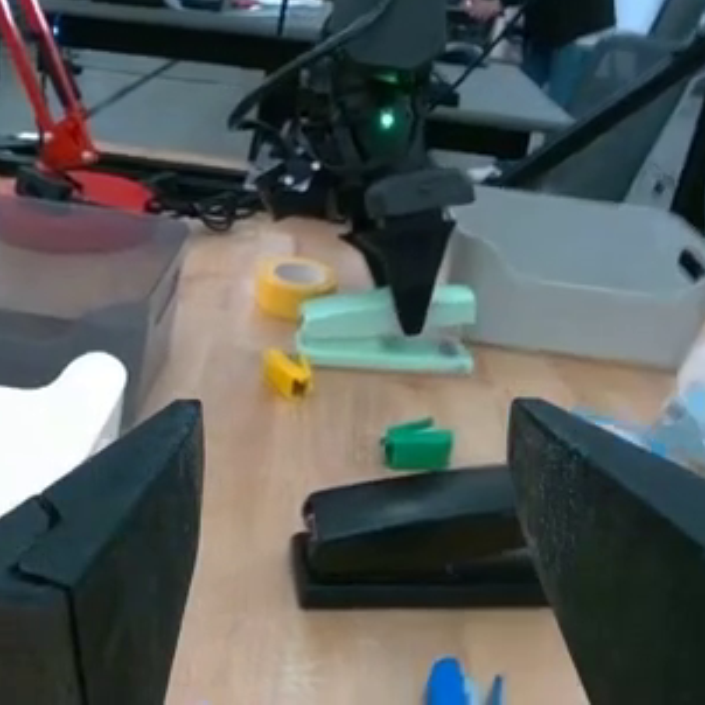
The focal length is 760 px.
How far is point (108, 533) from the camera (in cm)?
6.7
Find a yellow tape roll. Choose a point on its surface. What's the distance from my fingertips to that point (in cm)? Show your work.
Where the fingertips would meet: pixel (354, 424), depth ≈ 11.0 cm
Yellow tape roll: pixel (295, 281), depth ≈ 57.2 cm
Ahead = object depth − fingertip depth = 57.2 − 11.0 = 46.2 cm
Right of the fingertips ≈ -0.2 cm
Down from the fingertips ≈ -2.7 cm
Straight-line distance = √(ahead² + right² + down²) = √(46.2² + (-0.2)² + (-2.7)²) = 46.3 cm
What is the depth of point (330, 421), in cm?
43.9
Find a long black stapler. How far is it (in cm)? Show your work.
Pixel: (409, 542)
Edges: (416, 476), (419, 607)
Size in the image = √((419 − 416)² + (607 − 476)²) = 131 px
Real size ≈ 5.3 cm
Depth = focal length × real size / size in the image = 760 × 5.3 / 131 = 30.7 cm
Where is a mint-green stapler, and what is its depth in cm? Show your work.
Pixel: (353, 339)
Edges: (386, 290), (386, 370)
Size in the image = 370 − 290 = 80 px
Real size ≈ 5.3 cm
Depth = focal length × real size / size in the image = 760 × 5.3 / 80 = 50.4 cm
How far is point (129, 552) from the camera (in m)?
0.071
